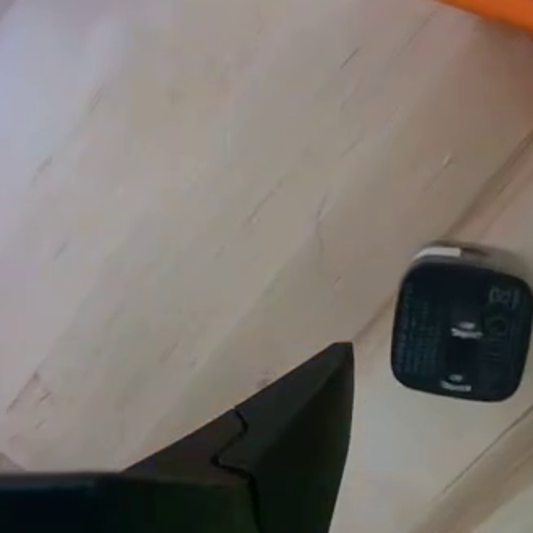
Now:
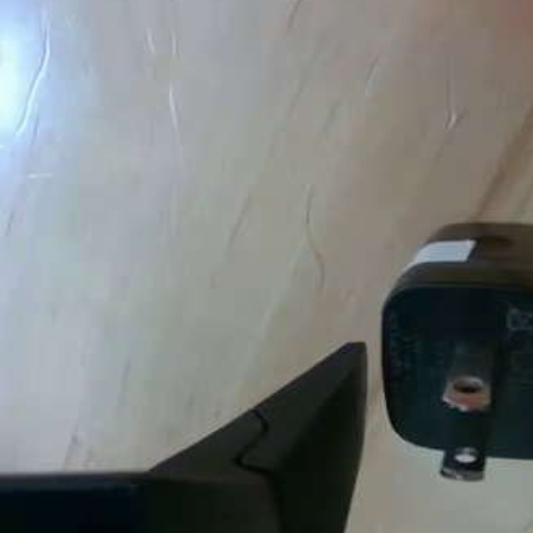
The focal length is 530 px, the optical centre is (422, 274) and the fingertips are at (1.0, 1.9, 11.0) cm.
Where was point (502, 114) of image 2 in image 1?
[481, 162]
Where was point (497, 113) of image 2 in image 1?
[478, 162]
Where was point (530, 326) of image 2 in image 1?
[504, 300]
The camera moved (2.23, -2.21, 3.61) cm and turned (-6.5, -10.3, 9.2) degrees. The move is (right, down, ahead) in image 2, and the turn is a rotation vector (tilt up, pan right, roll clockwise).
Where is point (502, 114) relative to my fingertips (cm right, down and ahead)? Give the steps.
Match in image 1: (481, 162)
Lens distortion: small
With the camera's turn undone = (481, 162) rotated by (6.5, 10.3, -9.2) degrees = (558, 76)
Shift in x = 558 - 502 = 56 px
Pixels from centre = 558 - 422 = 136 px
Depth = (focal length × move right - pixels from centre × move ahead) / shift = (530 × 2.23 - 136 × 3.61) / 56 = (1181.9 - 490.96) / 56 = 690.94 / 56 = 12.3 cm
Right of the camera = (x - centre x) × depth / focal length = (502 - 422) × 12.3 / 530 = 1.9 cm
Down from the camera = (y - centre y) × depth / focal length = (114 - 274) × 12.3 / 530 = -3.7 cm
Offset = (right, down, depth) - fingertips = (1.9, -3.7, 12.3) - (1.0, 1.9, 11.0) = (0.9, -5.6, 1.3) cm
If I closed now, would that point be between the fingertips? no
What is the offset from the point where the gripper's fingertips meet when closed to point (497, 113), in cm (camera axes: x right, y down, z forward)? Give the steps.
Match in image 1: (478, 162)
Lens distortion: small
With the camera's turn undone = (478, 162) rotated by (6.5, 10.3, -9.2) degrees = (555, 76)
Shift in x = 555 - 497 = 58 px
Pixels from centre = 555 - 422 = 133 px
Depth = (focal length × move right - pixels from centre × move ahead) / shift = (530 × 2.23 - 133 × 3.61) / 58 = (1181.9 - 480.13) / 58 = 701.77 / 58 = 12.1 cm
Right of the camera = (x - centre x) × depth / focal length = (497 - 422) × 12.1 / 530 = 1.7 cm
Down from the camera = (y - centre y) × depth / focal length = (113 - 274) × 12.1 / 530 = -3.7 cm
Offset = (right, down, depth) - fingertips = (1.7, -3.7, 12.1) - (1.0, 1.9, 11.0) = (0.7, -5.6, 1.1) cm
If I closed now, would that point be between the fingertips? no
